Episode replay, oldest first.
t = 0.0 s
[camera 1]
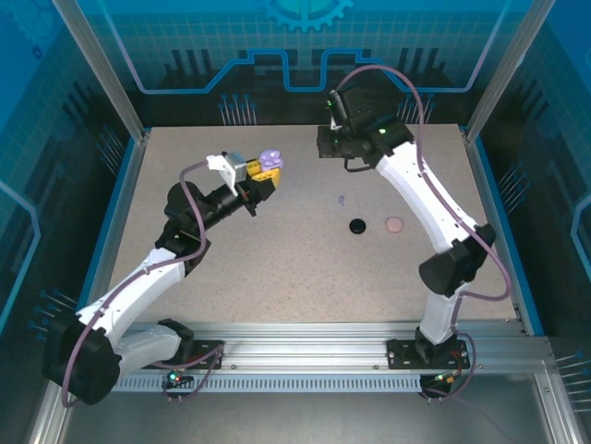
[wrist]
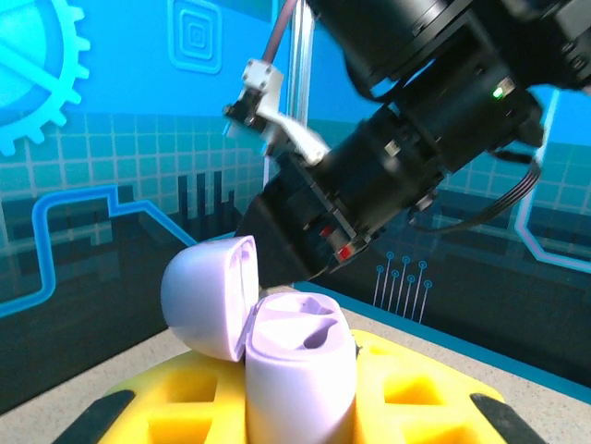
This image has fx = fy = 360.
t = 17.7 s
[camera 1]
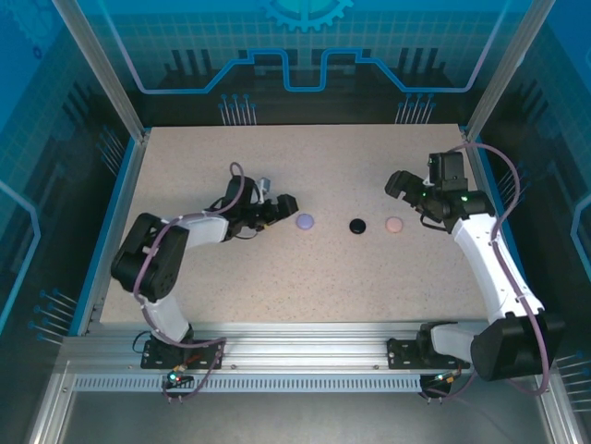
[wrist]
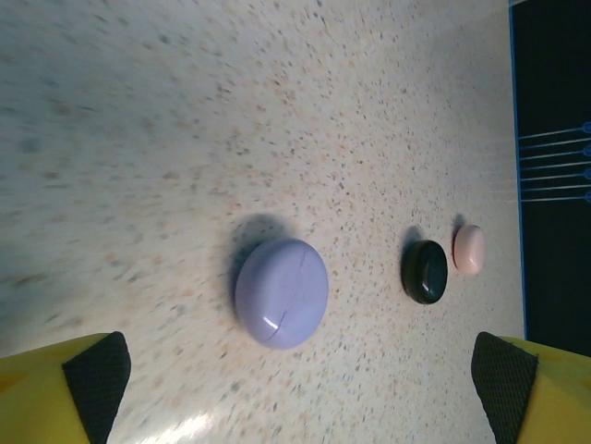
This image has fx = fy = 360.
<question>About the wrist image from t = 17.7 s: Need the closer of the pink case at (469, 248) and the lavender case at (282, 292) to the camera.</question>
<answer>the lavender case</answer>
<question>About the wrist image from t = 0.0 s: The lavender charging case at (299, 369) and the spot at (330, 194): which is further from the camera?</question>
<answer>the spot at (330, 194)</answer>
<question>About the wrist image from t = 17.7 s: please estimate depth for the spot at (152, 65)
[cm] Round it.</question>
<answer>13 cm</answer>
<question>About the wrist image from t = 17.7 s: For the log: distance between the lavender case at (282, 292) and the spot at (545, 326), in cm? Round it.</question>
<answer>66 cm</answer>
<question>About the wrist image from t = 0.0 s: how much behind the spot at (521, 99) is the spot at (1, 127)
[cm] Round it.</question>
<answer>25 cm</answer>
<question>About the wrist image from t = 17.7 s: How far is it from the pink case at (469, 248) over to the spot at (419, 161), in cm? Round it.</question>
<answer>10 cm</answer>
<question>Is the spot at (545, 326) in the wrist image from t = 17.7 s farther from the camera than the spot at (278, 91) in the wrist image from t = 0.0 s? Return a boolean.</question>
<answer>true</answer>
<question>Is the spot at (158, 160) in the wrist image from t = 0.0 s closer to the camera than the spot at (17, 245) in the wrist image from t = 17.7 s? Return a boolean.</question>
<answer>false</answer>
